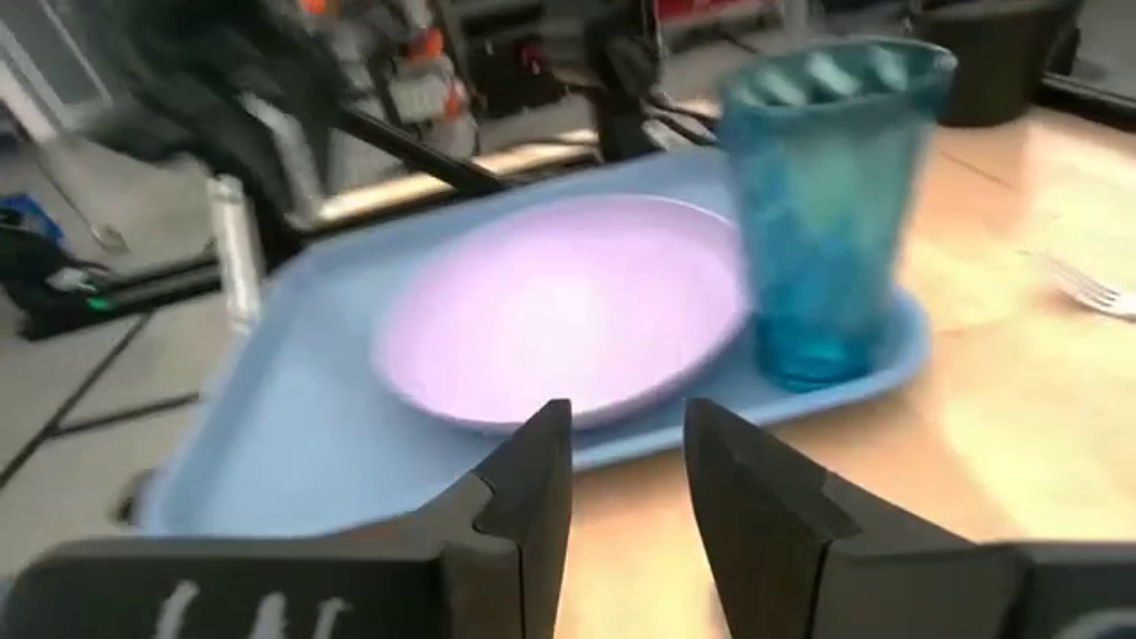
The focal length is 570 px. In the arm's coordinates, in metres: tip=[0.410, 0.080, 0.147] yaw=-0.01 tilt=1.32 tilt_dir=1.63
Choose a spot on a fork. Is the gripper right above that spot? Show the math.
Fork: at (1110, 300)
Going straight down, the gripper lands: below the image
Gap right in the image ≈ 0.239 m
Gap up in the image ≈ 0.170 m
Image right, in the arm's axes = (cos(yaw), sin(yaw)) = (cos(-0.01), sin(-0.01)) = (1.000, -0.010)
Image up, in the arm's axes = (-sin(yaw), cos(yaw)) = (0.010, 1.000)
Move = gap right × image right + gap up × image up = 0.239 × (1.000, -0.010) + 0.170 × (0.010, 1.000) = (0.241, 0.168) m
New position = tip + move = (0.410, 0.080) + (0.241, 0.168) = (0.651, 0.248) m
Distance to move = √(0.241² + 0.168²) = 0.294 m
Lined up (within 0.02 m)? 0.294 ≥ 0.02, so no
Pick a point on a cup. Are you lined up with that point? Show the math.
Cup: at (829, 105)
Going straight down, the gripper lands: below the image
Gap right in the image ≈ 0.085 m
Gap up in the image ≈ 0.130 m
Image right, in the arm's axes = (cos(yaw), sin(yaw)) = (cos(-0.01), sin(-0.01)) = (1.000, -0.010)
Image up, in the arm's axes = (-sin(yaw), cos(yaw)) = (0.010, 1.000)
Move = gap right × image right + gap up × image up = 0.085 × (1.000, -0.010) + 0.130 × (0.010, 1.000) = (0.086, 0.129) m
New position = tip + move = (0.410, 0.080) + (0.086, 0.129) = (0.496, 0.209) m
Distance to move = √(0.086² + 0.129²) = 0.155 m
Lined up (within 0.02 m)? 0.155 ≥ 0.02, so no
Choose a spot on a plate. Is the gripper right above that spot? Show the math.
Plate: at (577, 304)
Going straight down, the gripper lands: below the image
Gap right in the image ≈ -0.045 m
Gap up in the image ≈ 0.258 m
Image right, in the arm's axes = (cos(yaw), sin(yaw)) = (cos(-0.01), sin(-0.01)) = (1.000, -0.010)
Image up, in the arm's axes = (-sin(yaw), cos(yaw)) = (0.010, 1.000)
Move = gap right × image right + gap up × image up = -0.045 × (1.000, -0.010) + 0.258 × (0.010, 1.000) = (-0.042, 0.258) m
New position = tip + move = (0.410, 0.080) + (-0.042, 0.258) = (0.368, 0.338) m
Distance to move = √((-0.042)² + 0.258²) = 0.261 m
Lined up (within 0.02 m)? 0.261 ≥ 0.02, so no
